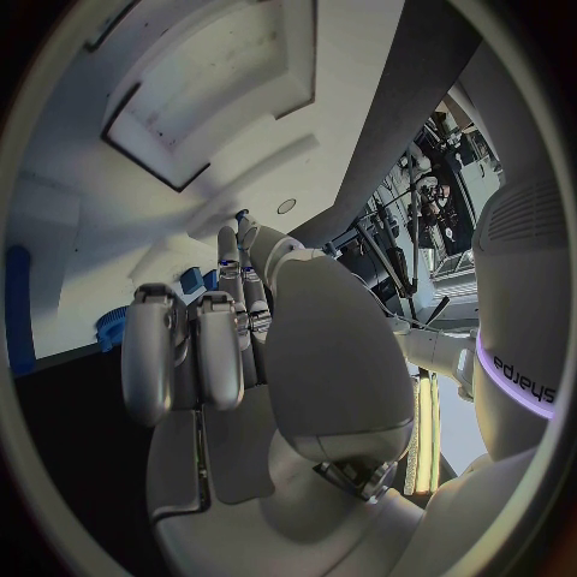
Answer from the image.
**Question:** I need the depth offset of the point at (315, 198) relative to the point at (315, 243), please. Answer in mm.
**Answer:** -297 mm

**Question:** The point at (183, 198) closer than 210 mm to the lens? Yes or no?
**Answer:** yes

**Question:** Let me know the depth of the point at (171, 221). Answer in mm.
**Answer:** 91 mm

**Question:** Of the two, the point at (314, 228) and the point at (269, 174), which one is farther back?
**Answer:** the point at (314, 228)

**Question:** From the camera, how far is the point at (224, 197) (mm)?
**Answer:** 101 mm

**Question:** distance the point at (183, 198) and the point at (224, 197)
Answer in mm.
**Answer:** 28 mm

